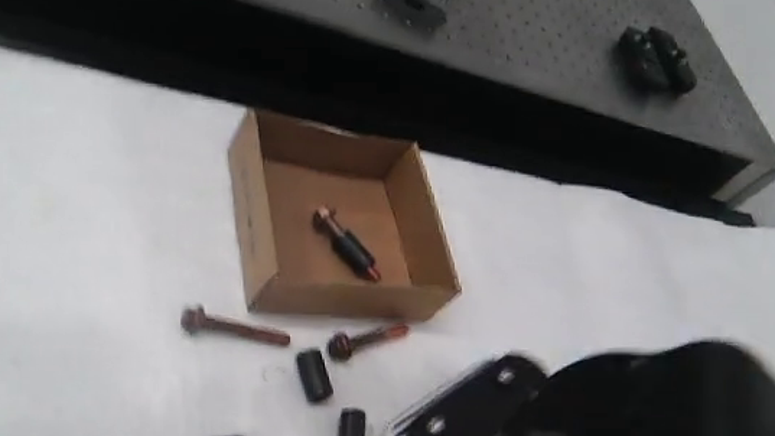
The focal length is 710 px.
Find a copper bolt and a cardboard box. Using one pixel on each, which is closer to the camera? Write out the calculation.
Copper bolt: pixel (195, 321), depth ≈ 45.0 cm
Cardboard box: pixel (292, 166), depth ≈ 57.8 cm
Comparison: 45.0 < 57.8
Answer: copper bolt
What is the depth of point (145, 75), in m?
0.58
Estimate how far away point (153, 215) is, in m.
0.49
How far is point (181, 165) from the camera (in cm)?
52.8
